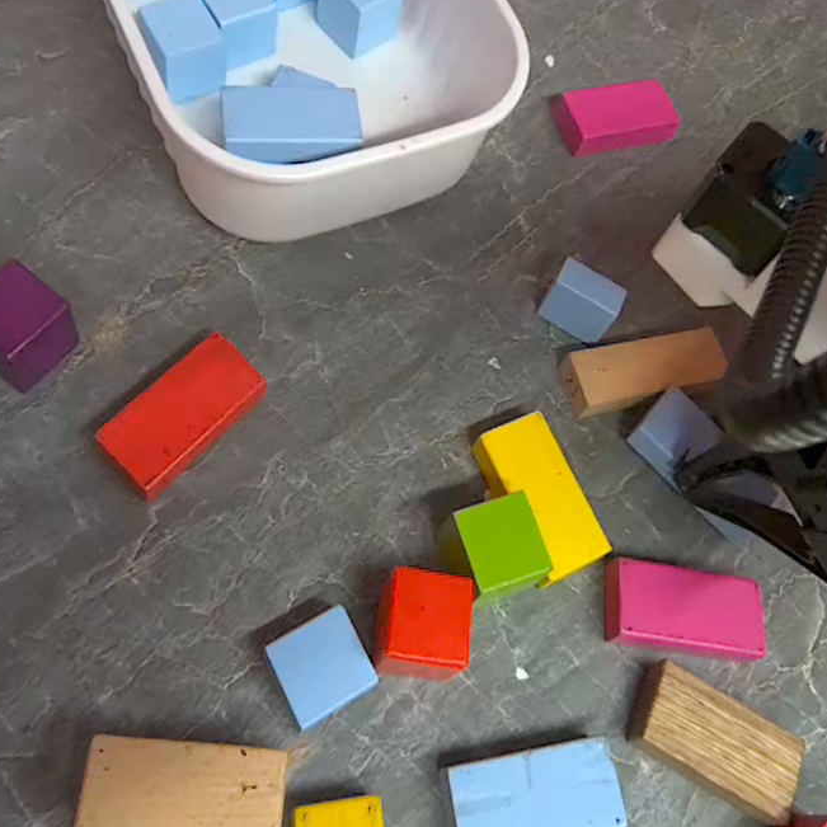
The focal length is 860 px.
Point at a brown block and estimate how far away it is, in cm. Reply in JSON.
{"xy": [170, 799], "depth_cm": 25.6}
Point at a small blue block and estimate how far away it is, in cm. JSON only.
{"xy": [188, 42], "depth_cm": 38.0}
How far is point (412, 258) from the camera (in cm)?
39.5
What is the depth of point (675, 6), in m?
0.514
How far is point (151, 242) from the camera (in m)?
0.370
